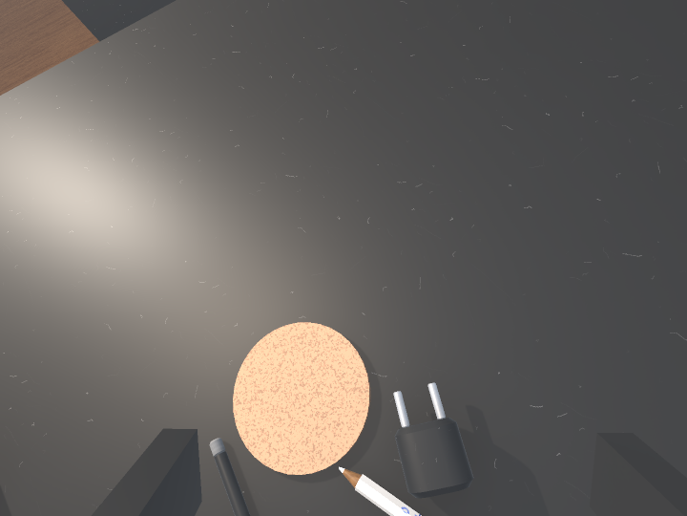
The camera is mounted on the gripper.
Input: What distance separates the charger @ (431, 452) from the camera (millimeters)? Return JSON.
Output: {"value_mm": 184}
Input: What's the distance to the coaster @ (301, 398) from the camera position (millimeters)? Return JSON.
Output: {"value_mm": 228}
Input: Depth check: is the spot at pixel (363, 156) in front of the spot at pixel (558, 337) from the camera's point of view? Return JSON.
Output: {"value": false}
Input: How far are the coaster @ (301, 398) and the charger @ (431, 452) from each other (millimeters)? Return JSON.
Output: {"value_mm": 80}
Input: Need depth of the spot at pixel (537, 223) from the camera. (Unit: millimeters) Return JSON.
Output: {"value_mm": 238}
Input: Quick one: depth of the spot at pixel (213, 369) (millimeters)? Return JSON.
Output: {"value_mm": 252}
